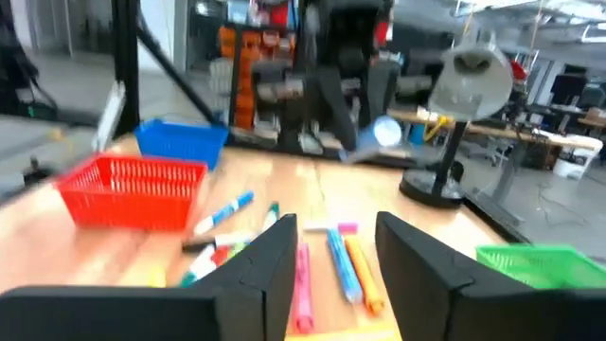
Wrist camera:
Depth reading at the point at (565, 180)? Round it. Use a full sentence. Seen from the camera, the point at (565, 180) lies at a depth of 402 cm.
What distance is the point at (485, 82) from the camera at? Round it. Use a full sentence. Looking through the camera, the point at (485, 82) is about 50 cm away.
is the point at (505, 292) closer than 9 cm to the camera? yes
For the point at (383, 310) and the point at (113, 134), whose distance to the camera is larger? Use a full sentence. Of the point at (383, 310) and the point at (113, 134), the more distant from the viewpoint is the point at (113, 134).
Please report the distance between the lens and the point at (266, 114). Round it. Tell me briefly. The scene depth at the point at (266, 114) is 32 cm.
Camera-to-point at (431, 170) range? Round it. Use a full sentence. The z-distance from the camera to the point at (431, 170) is 75 cm.
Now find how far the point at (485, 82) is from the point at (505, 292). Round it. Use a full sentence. The distance from the point at (505, 292) to the point at (485, 82) is 54 cm.
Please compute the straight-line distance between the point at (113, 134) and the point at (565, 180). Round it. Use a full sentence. Between the point at (113, 134) and the point at (565, 180), the distance is 515 cm.
